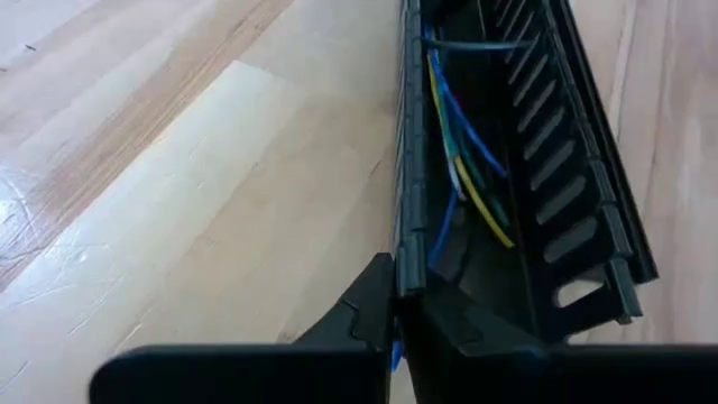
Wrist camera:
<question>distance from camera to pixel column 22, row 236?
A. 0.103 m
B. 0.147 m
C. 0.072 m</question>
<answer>B.</answer>
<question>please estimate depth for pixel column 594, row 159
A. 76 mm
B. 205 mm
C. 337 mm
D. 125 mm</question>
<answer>D.</answer>
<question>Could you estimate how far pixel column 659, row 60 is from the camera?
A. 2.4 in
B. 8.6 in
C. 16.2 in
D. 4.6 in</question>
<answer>B.</answer>
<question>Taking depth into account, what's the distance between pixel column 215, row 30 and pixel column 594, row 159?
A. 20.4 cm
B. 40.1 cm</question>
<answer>A.</answer>
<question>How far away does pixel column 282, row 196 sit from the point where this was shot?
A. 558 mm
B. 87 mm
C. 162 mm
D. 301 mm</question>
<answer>C.</answer>
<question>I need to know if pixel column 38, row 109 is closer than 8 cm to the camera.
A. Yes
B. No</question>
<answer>B.</answer>
